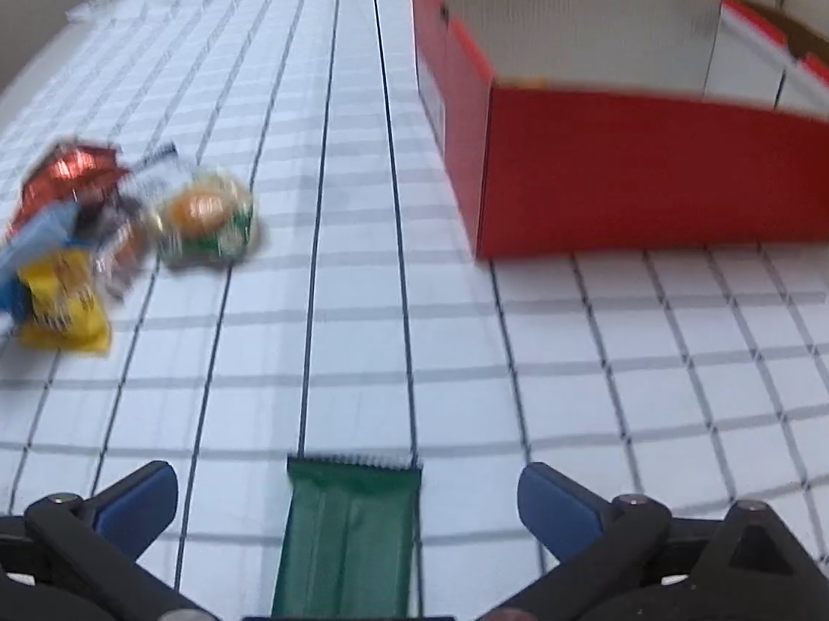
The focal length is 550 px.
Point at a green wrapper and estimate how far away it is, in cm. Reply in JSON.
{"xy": [348, 545], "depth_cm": 19.2}
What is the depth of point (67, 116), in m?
0.465
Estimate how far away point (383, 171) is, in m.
0.345
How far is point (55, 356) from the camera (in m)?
0.272
